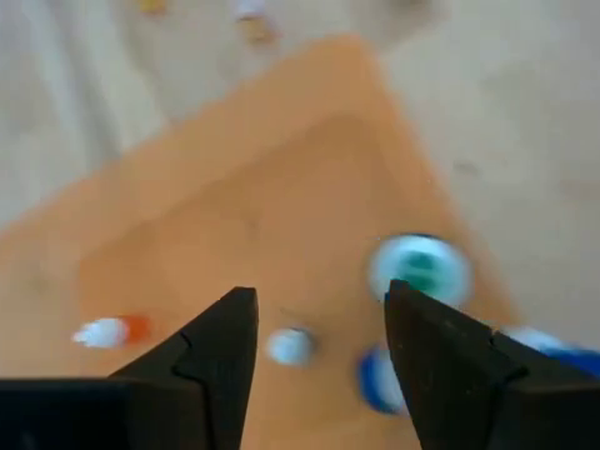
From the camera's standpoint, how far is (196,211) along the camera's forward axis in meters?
0.260

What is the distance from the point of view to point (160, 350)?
0.065m

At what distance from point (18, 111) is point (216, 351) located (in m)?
0.340

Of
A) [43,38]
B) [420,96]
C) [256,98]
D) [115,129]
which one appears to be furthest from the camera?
[43,38]

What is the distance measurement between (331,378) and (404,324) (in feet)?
0.482

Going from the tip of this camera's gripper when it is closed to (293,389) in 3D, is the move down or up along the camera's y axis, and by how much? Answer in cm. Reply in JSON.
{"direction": "down", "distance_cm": 7.5}

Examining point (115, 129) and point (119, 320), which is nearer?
point (119, 320)

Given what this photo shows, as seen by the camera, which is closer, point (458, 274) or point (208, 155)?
point (458, 274)

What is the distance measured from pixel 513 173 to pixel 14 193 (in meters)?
0.338

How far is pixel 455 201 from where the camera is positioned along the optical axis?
0.217 m

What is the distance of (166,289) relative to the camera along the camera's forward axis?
258 mm

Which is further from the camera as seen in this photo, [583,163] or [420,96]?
[420,96]

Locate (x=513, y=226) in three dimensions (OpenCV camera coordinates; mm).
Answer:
(108, 1, 208)

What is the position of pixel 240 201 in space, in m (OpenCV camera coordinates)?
(-0.038, -0.014, 0.252)

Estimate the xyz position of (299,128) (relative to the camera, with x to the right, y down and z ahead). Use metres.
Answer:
(-0.001, -0.059, 0.247)

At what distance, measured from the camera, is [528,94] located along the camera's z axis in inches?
8.56

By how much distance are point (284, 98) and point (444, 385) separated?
0.694 feet

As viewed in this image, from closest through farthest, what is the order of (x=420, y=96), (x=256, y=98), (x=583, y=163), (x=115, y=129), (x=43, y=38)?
(x=583, y=163) < (x=420, y=96) < (x=256, y=98) < (x=115, y=129) < (x=43, y=38)

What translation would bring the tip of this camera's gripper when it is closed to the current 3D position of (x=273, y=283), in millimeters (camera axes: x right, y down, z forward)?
(-22, 16, 132)

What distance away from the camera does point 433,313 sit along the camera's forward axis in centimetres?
8.4

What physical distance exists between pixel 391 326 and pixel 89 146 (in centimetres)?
26.7

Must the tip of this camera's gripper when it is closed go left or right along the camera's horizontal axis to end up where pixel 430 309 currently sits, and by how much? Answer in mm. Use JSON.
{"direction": "right", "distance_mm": 22}

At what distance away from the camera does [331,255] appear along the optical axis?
23.4 centimetres

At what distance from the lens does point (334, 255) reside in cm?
23.4

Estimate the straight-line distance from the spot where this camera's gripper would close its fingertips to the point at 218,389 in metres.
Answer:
0.051

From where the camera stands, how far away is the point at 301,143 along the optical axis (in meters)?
0.246

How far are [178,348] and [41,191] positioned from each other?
0.285 meters
